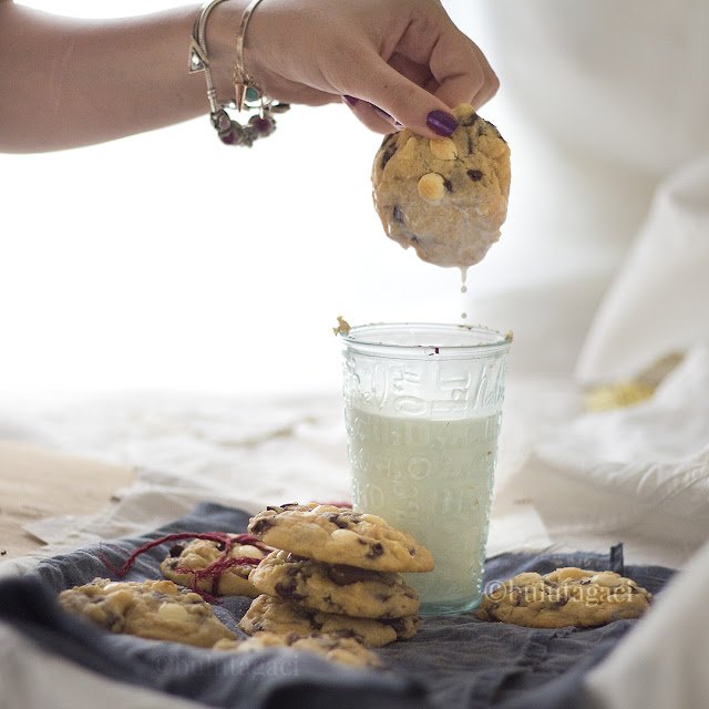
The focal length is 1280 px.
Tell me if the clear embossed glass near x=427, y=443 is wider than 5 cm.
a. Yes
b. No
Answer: a
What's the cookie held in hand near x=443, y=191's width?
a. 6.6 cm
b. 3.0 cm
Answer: a
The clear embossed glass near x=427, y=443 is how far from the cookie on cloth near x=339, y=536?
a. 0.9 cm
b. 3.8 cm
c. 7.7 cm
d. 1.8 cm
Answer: c
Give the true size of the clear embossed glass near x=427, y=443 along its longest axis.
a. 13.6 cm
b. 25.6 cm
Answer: a
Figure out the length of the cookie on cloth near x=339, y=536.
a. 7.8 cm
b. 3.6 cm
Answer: a
